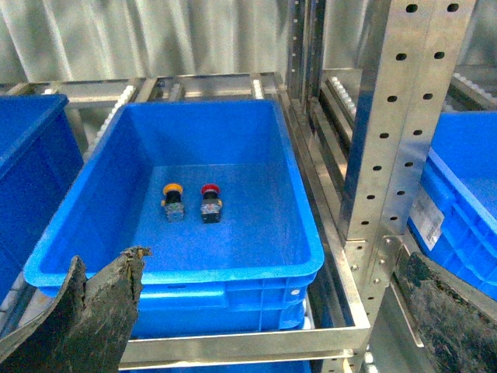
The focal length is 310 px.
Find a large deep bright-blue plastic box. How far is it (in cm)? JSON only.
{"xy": [237, 273], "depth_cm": 32.4}
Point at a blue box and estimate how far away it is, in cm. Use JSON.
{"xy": [453, 223], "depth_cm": 42.9}
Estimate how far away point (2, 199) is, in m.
0.47
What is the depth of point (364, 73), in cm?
37.5
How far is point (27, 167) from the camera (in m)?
0.53
